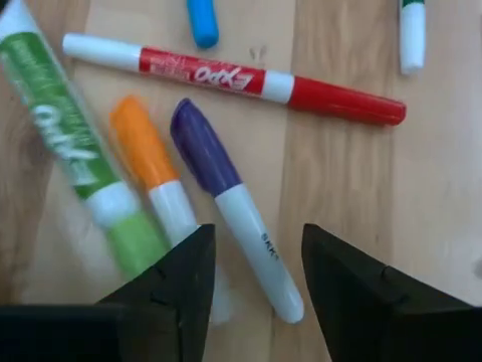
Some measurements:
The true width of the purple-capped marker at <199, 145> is 11 millimeters.
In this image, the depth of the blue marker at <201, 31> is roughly 128 millimeters.
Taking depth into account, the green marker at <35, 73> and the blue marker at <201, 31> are 62 millimeters apart.
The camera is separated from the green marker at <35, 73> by 109 millimeters.
